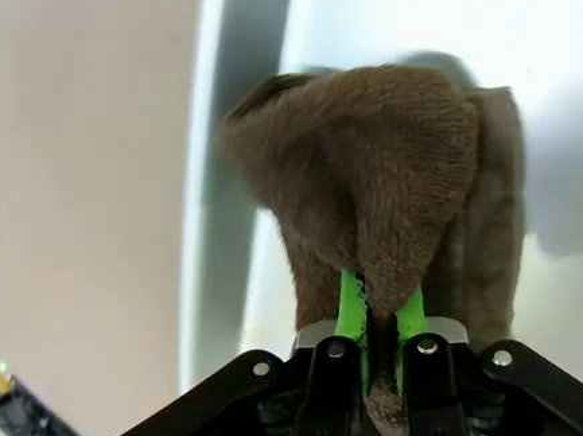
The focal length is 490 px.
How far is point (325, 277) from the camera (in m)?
0.14
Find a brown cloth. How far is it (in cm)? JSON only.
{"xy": [387, 170], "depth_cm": 12.0}
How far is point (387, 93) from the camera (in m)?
0.12
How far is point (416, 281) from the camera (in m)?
0.11
